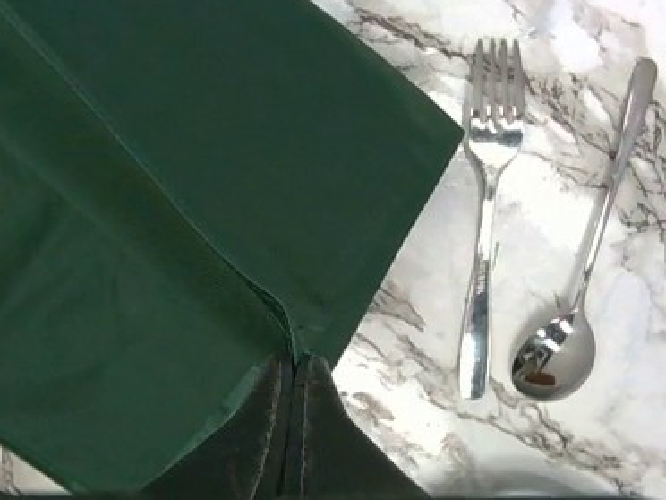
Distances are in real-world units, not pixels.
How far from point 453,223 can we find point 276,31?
0.120 meters

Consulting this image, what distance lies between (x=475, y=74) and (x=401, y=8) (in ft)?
0.143

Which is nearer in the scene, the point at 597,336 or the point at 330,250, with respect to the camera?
the point at 330,250

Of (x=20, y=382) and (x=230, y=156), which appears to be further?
(x=20, y=382)

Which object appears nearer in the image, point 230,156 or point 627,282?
point 230,156

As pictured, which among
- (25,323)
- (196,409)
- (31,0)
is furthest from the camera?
(25,323)

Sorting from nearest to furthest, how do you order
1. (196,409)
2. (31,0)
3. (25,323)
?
(31,0) → (196,409) → (25,323)

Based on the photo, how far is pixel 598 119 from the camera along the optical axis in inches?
12.52

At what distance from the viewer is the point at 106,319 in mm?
311

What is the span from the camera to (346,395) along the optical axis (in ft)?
1.134

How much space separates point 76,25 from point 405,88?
0.128 m

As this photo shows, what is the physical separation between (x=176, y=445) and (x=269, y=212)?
0.400ft

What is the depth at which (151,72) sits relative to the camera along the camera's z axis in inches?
10.63

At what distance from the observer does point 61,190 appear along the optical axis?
0.957 feet

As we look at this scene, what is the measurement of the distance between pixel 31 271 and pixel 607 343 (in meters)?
0.272

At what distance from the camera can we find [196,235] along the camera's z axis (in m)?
0.279

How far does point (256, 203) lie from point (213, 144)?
1.10 inches

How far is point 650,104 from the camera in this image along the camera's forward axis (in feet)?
1.038

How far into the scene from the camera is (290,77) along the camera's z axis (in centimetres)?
26.9

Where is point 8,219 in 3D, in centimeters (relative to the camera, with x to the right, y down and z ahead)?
(-14.5, -1.4, 31.1)

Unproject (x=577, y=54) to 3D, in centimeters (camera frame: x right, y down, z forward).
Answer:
(10.8, -8.6, 31.4)

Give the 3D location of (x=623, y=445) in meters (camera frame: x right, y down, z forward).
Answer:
(0.145, 0.097, 0.345)

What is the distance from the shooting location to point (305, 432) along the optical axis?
0.326 ft
